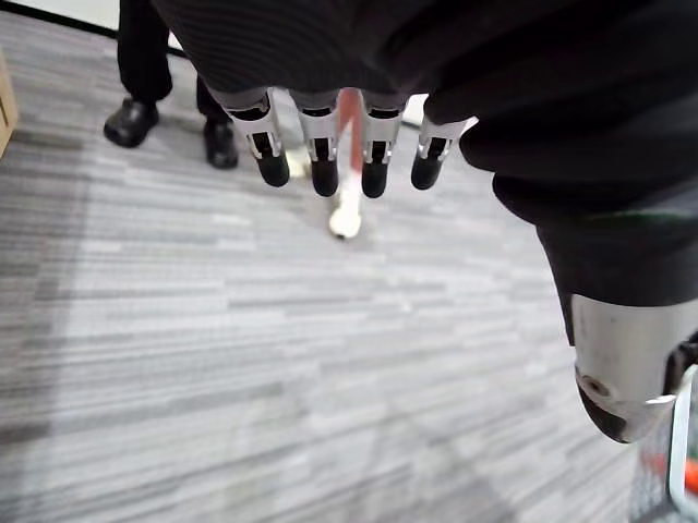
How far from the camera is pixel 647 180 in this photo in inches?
2.59

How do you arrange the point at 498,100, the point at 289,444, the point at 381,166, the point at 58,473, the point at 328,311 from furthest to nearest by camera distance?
the point at 328,311
the point at 289,444
the point at 58,473
the point at 381,166
the point at 498,100

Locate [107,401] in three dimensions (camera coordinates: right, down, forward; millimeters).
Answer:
(-476, 247, 627)

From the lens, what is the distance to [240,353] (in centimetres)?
77.9

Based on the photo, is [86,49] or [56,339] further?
[86,49]

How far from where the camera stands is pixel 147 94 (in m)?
0.95

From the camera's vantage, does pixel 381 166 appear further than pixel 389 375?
No

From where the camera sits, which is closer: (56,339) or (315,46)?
(315,46)

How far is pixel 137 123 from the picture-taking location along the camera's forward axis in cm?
95.9

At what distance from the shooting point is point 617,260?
3.58 inches

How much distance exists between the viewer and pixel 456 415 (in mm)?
924

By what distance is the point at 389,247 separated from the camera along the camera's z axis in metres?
1.20

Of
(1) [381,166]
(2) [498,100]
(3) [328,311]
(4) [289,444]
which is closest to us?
(2) [498,100]

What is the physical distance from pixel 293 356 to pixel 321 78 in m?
0.81

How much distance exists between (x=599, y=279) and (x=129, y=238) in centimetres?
95.6

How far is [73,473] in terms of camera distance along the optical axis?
55.7 centimetres

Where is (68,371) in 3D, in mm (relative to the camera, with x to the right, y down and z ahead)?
(-549, 188, 624)

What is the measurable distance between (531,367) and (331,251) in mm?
802

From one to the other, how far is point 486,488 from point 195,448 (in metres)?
0.71

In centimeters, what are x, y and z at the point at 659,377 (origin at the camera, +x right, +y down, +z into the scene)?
(12.8, 4.5, 14.0)

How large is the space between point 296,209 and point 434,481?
0.88 meters

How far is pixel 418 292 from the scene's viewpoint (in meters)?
1.13

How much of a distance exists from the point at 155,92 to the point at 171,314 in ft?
2.19
